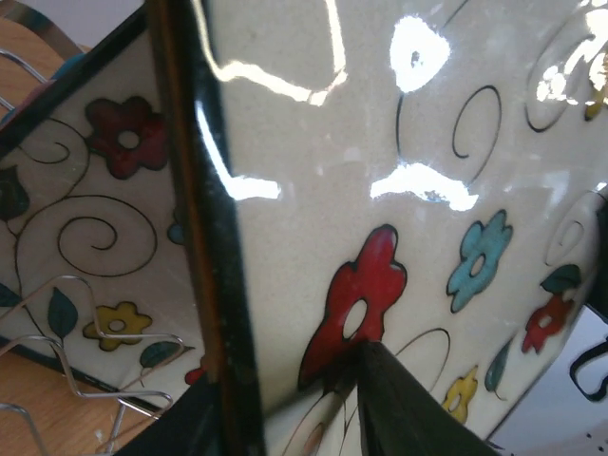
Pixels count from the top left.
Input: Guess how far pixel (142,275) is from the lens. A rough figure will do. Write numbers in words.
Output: twenty-one centimetres
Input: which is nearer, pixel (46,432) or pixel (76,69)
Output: pixel (76,69)
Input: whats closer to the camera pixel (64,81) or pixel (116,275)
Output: pixel (64,81)
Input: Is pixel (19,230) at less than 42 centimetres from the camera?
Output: yes
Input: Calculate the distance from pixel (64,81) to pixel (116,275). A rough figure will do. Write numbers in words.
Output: ten centimetres
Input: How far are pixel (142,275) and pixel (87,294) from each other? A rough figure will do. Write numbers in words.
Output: three centimetres
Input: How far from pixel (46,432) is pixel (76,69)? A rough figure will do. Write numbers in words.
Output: twenty-one centimetres
